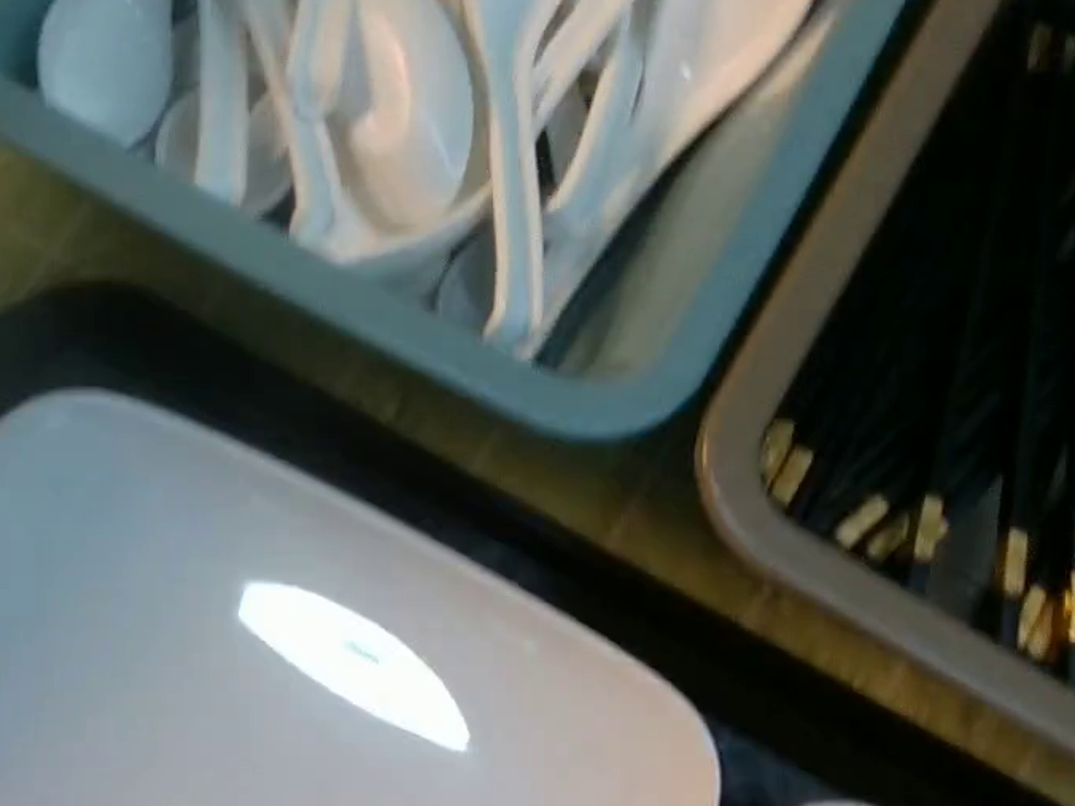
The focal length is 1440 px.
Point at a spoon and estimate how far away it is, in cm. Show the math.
Position in the image: (105, 31)
Endpoints: (40, 40), (172, 52)
Span in the image = sqrt((172 - 40)**2 + (52 - 40)**2) = 133 px
Actual span ~ 3.4 cm
Distance from the camera = focal length * actual span / span in the image = 1440 * 3.4 / 133 = 36.8 cm
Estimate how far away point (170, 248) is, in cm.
40.3
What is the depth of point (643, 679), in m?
0.39
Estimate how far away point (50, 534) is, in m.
0.39
